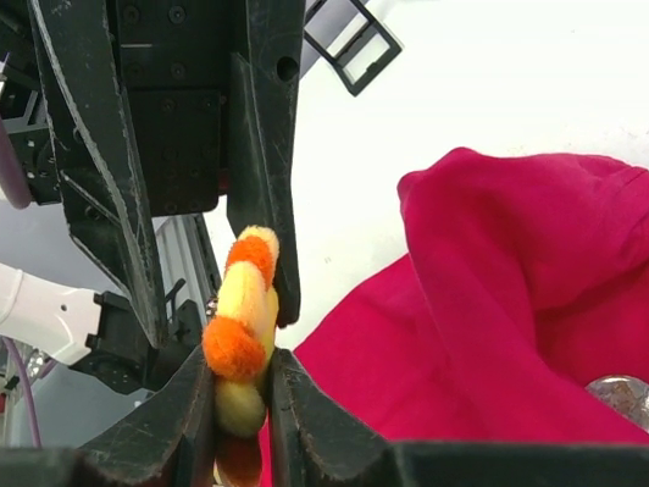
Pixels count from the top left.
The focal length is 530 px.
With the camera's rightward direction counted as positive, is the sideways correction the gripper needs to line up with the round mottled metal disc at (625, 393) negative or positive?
positive
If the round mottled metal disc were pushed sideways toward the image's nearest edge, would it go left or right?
right
